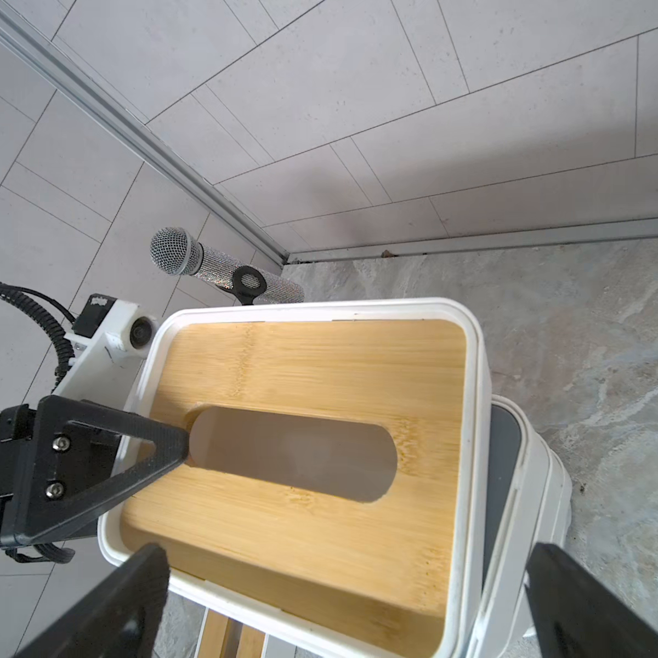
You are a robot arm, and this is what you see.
To line up with the glittery microphone at pixel x=225, y=273, the gripper must shift left.
